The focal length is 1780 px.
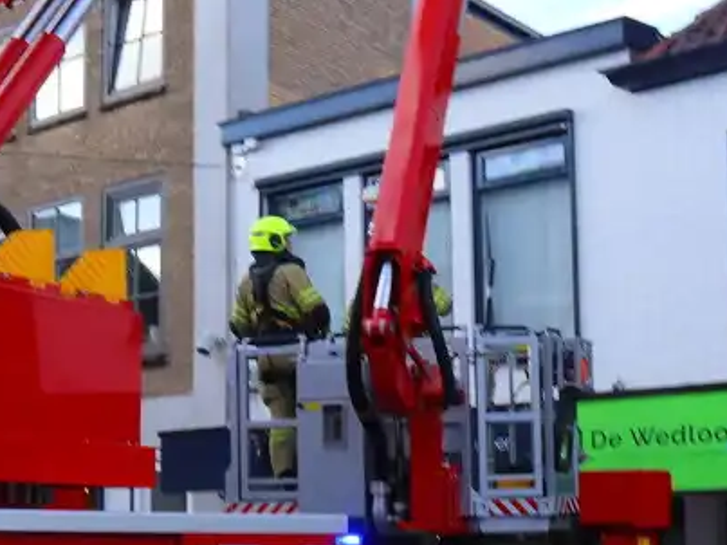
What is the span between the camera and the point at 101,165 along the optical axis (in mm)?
19485

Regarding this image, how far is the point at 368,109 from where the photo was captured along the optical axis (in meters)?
16.5

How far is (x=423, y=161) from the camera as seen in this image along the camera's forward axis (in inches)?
343

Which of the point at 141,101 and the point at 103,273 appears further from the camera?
the point at 141,101

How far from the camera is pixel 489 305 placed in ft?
51.1

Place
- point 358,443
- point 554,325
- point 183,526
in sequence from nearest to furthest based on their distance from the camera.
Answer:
1. point 183,526
2. point 358,443
3. point 554,325

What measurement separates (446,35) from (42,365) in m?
4.11

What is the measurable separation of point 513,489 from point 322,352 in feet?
5.88

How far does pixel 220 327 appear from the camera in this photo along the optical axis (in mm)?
17877

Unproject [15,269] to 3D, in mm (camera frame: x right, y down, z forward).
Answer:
(-1133, -9, 5738)

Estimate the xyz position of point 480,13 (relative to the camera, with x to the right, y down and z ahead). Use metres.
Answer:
(1.48, -3.29, 22.87)

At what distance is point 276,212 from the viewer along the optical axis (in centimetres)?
1759

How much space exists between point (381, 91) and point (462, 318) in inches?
89.3

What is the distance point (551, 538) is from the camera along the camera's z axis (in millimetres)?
15203

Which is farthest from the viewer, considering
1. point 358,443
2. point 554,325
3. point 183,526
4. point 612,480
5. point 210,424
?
point 210,424

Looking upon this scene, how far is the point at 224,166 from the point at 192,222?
27.2 inches

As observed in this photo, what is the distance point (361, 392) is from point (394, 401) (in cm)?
17

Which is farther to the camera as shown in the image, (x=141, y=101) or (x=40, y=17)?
(x=141, y=101)

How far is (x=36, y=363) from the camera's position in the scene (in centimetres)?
555

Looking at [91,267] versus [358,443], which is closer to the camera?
[91,267]

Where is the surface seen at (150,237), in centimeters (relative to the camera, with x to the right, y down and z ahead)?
(-227, -37, 1886)

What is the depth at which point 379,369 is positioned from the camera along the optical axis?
8034 millimetres

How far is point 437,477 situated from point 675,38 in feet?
23.3
